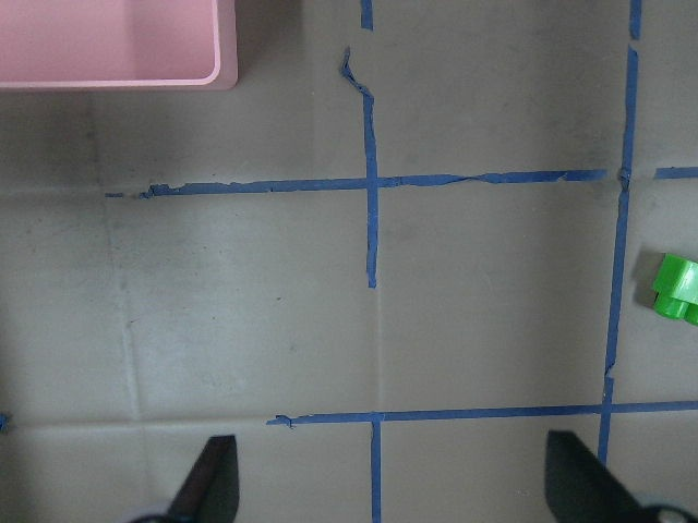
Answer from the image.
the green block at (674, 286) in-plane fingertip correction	right by 11.2 inches, up by 0.0 inches
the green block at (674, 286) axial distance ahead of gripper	12.2 inches
